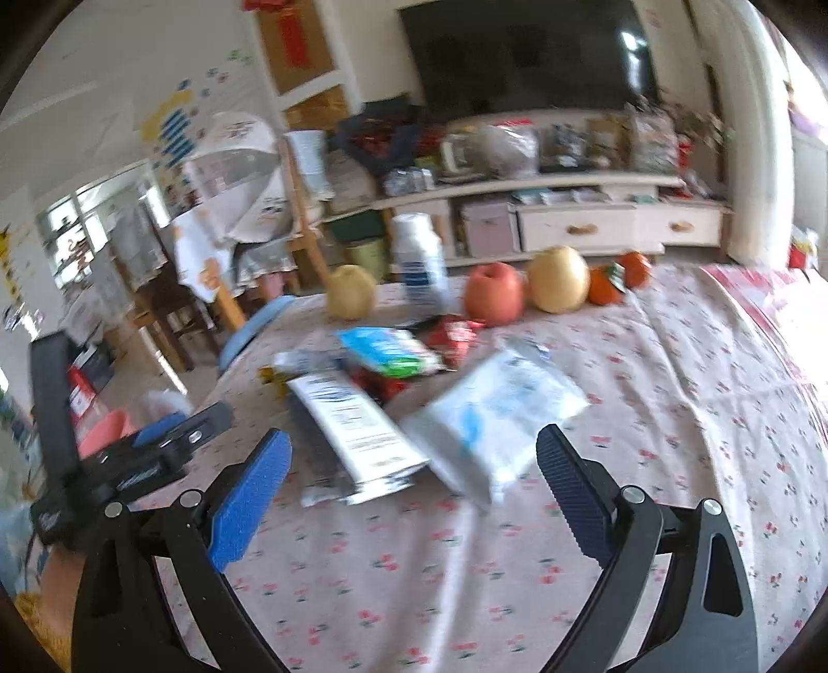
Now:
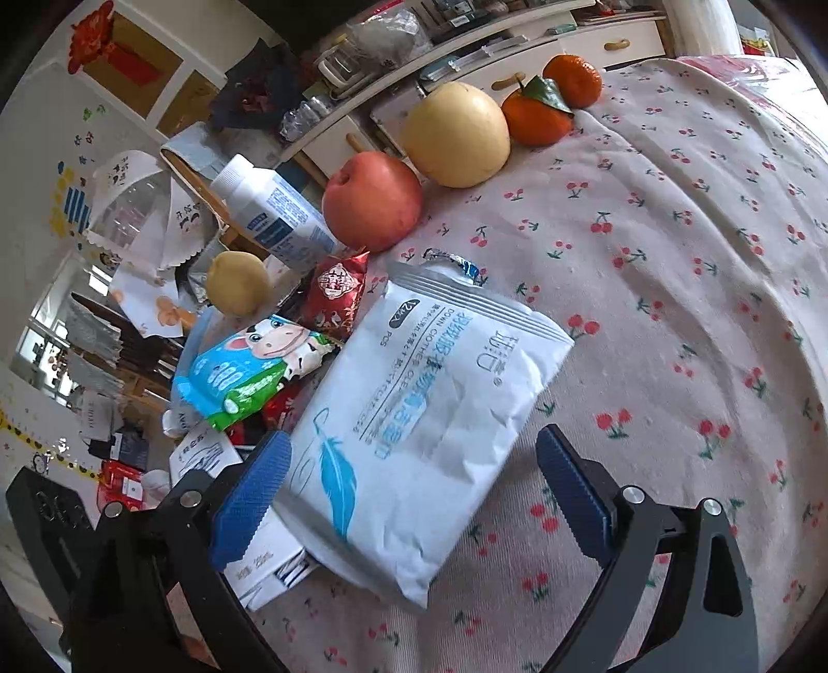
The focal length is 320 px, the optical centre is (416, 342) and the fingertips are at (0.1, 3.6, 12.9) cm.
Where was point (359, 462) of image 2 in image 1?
[486, 417]
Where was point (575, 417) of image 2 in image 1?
[581, 434]
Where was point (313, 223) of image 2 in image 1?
[443, 286]
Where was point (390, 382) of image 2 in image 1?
[506, 388]
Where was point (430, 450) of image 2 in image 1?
[520, 422]
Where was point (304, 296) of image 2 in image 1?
[425, 329]
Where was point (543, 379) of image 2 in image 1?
[573, 411]
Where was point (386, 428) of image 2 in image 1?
[501, 406]
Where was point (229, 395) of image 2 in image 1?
[392, 359]
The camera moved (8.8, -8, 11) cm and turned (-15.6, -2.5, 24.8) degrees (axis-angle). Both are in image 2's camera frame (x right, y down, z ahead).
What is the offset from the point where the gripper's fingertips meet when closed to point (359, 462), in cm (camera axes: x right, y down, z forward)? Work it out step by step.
In image 1: (486, 417)
Lens distortion: small
Corrected for the turn = (486, 417) rotated by (15.6, 2.5, -24.8) degrees = (506, 293)
Parallax in y = 293 - 462 = -169 px
Pixels from centre = 293 - 342 = -49 px
Depth = (focal length · move down - pixels from centre · move ahead) / parallax = (320 · (-8) - (-49) · 11) / (-169) = (-2560 - (-539)) / (-169) = -2021 / (-169) = 12.0 cm
Right of the camera ≈ -2.3 cm
Down from the camera ≈ 4.8 cm
Offset = (right, down, depth) - fingertips = (-2.3, 4.8, 12.0) - (0.1, 3.6, 12.9) = (-2.4, 1.2, -0.9) cm
Between the fingers? maybe
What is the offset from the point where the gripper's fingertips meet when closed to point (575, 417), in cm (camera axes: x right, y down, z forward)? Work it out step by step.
In image 1: (581, 434)
Lens distortion: large, but it has little effect on this depth
Corrected for the turn = (581, 434) rotated by (15.6, 2.5, -24.8) degrees = (602, 267)
Parallax in y = 267 - 417 = -150 px
Pixels from centre = 267 - 342 = -75 px
Depth = (focal length · move down - pixels from centre · move ahead) / parallax = (320 · (-8) - (-75) · 11) / (-150) = (-2560 - (-825)) / (-150) = -1735 / (-150) = 11.6 cm
Right of the camera ≈ 6.5 cm
Down from the camera ≈ 3.0 cm
Offset = (right, down, depth) - fingertips = (6.5, 3.0, 11.6) - (0.1, 3.6, 12.9) = (6.4, -0.6, -1.3) cm
Between the fingers? no
